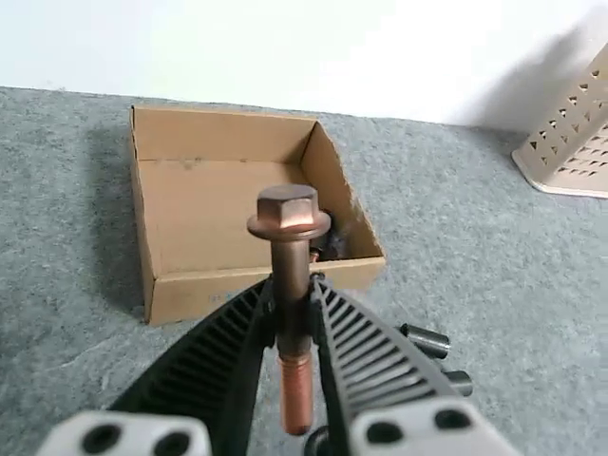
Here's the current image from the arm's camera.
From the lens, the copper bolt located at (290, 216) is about 11.5 centimeters away.
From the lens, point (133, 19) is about 35.3 centimeters away.
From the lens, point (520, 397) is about 31.8 centimeters away.
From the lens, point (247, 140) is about 37.0 centimeters away.
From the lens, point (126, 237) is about 30.2 centimeters away.
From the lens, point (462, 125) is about 56.5 centimeters away.
